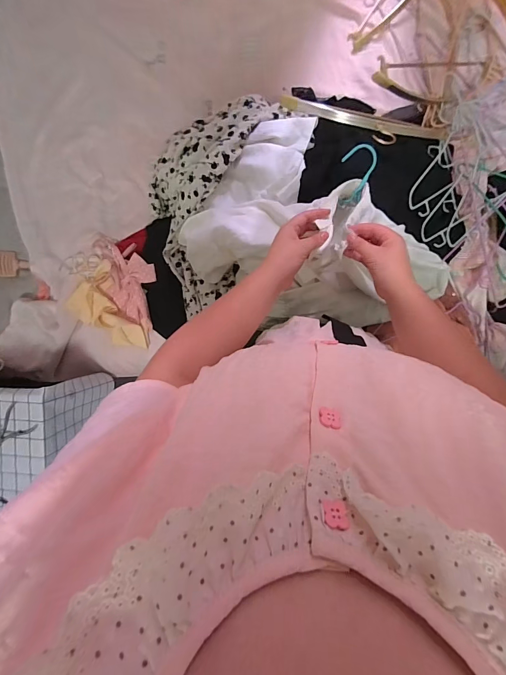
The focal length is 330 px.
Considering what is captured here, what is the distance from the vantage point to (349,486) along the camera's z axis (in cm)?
19.3

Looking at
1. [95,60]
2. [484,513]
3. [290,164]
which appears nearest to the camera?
[484,513]

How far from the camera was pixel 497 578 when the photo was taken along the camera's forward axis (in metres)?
0.152

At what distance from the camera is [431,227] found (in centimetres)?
70.3

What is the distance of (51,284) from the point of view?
92.9 cm

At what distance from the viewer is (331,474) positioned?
0.658ft

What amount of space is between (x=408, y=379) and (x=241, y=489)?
15.5 centimetres

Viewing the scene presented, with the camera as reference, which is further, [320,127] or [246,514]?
[320,127]

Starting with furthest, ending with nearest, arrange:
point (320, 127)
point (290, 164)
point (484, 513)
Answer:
point (320, 127), point (290, 164), point (484, 513)

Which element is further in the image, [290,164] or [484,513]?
[290,164]

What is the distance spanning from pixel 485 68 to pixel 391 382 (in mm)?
917

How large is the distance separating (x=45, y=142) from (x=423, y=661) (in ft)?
3.836

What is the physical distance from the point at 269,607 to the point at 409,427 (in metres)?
0.135

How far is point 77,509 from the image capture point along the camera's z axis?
185 mm

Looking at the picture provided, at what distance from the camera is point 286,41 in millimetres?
827

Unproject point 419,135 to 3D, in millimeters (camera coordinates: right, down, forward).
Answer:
(363, -438, 719)

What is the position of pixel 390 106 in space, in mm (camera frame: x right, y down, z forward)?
(330, -552, 791)

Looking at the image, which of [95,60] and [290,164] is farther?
[95,60]

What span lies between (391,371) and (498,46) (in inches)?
37.15

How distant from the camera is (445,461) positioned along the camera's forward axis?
204 millimetres

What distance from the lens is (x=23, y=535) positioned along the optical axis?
17.6 centimetres

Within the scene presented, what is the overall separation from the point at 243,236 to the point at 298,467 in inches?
18.45

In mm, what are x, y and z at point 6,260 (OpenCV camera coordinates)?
(-686, -215, 921)
